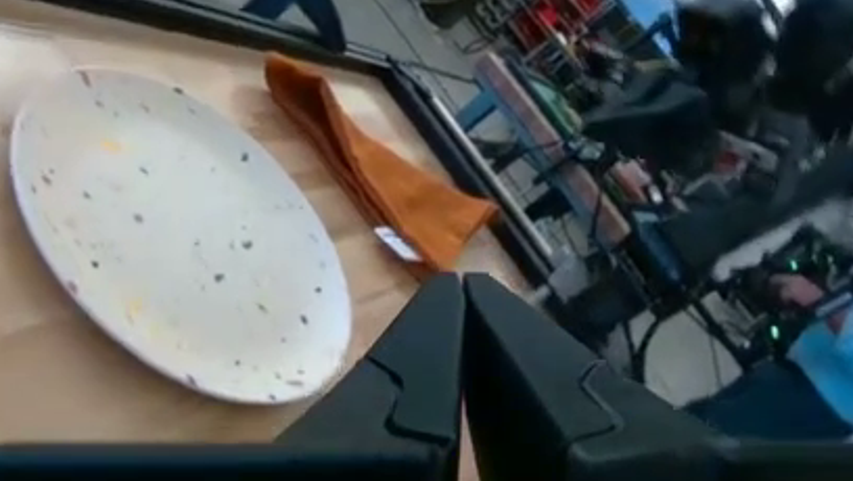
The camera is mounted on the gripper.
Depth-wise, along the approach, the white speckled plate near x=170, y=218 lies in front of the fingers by eight inches.
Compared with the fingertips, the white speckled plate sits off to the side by five inches to the left.
